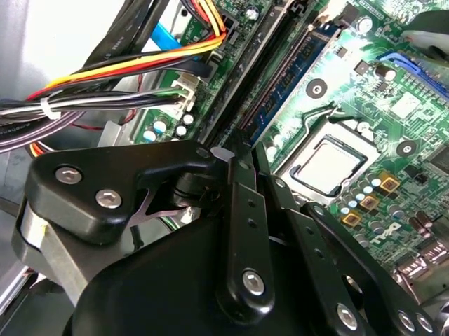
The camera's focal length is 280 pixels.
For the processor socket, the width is 5.5cm.
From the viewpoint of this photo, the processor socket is 17.9cm away.
